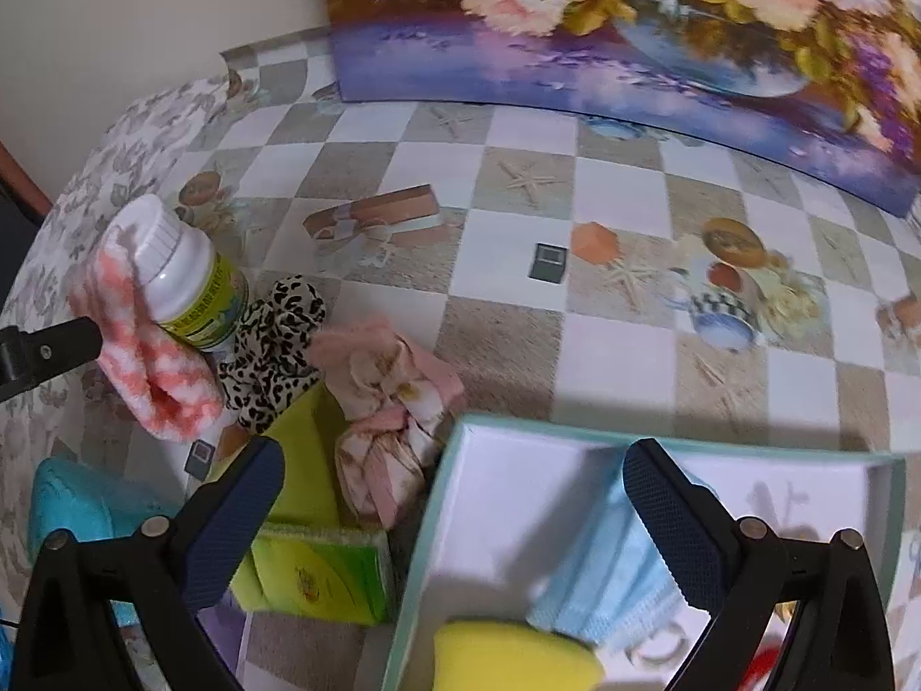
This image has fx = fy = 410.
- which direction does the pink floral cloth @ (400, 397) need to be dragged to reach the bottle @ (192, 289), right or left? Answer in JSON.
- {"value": "left"}
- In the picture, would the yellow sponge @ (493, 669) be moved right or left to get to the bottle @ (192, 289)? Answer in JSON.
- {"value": "left"}
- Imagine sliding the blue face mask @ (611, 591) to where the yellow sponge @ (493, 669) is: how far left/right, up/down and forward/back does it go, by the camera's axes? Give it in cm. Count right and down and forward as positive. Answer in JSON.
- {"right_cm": -4.8, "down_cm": 3.2, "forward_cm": -1.0}
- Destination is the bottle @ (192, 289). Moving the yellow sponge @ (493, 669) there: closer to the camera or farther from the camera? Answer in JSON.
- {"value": "farther"}
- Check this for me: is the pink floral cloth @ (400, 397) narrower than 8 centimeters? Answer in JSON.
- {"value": true}
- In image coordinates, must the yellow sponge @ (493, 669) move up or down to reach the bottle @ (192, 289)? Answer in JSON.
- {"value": "up"}
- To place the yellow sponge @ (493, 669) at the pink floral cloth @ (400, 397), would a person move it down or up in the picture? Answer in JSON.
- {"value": "up"}
